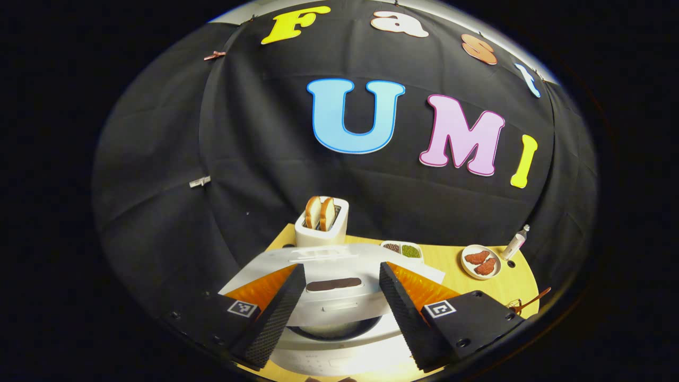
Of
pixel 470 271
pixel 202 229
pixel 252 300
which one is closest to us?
pixel 252 300

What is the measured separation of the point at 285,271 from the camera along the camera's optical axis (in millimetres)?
133

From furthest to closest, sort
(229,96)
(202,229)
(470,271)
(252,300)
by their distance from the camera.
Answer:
(202,229) → (229,96) → (470,271) → (252,300)

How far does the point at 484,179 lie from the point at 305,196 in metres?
0.740

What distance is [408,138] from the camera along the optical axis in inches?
20.14

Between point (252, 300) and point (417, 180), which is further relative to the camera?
point (417, 180)

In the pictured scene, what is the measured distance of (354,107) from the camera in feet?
1.630

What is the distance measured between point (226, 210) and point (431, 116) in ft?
3.169

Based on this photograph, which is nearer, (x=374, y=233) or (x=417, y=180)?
(x=417, y=180)

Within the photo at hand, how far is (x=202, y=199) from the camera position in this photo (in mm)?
579

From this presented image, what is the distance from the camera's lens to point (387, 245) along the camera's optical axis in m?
0.569

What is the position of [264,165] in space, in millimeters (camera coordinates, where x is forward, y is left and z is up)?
(619, 303, 135)

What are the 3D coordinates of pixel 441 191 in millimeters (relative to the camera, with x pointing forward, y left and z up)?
(561, -380, 19)

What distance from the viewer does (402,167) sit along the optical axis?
556 millimetres

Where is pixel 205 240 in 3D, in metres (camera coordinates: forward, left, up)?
(0.601, 0.657, -0.247)

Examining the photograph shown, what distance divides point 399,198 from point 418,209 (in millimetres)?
97

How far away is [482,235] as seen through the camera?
0.594m

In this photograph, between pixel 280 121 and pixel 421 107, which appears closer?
pixel 421 107

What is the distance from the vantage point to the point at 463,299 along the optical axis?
0.061 m

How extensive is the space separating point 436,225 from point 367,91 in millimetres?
638

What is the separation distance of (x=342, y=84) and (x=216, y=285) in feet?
4.040

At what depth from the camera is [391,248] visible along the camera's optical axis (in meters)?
0.559

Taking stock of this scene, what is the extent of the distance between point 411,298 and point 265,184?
69.6 centimetres
